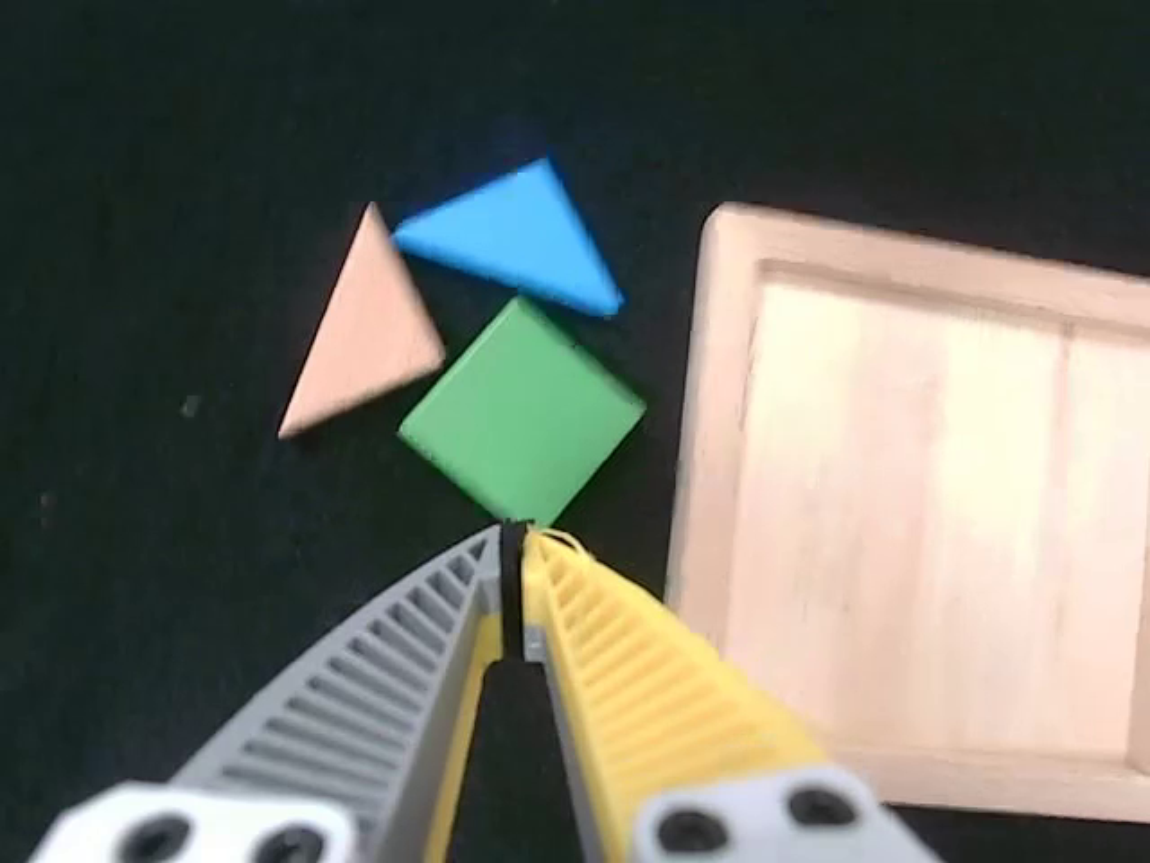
Query: From this view, does the green square appear narrower than 1.7 cm? Return JSON.
Result: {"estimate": false}
Query: Going by the photo, to move the square wooden tray at [908, 543] to where the blue triangle at [513, 232] is, would you go right or left? Return JSON.
Result: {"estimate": "left"}
Query: In the frame, is the square wooden tray at [908, 543] to the right or to the left of the green square? Return JSON.
Result: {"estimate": "right"}
Query: To end up at the square wooden tray at [908, 543], should the tan triangle at [378, 340] be nudged left or right? Return JSON.
Result: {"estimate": "right"}
Query: With the square wooden tray at [908, 543] as the fixed target, is the tan triangle at [378, 340] moved down or up in the image? Return JSON.
Result: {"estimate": "down"}
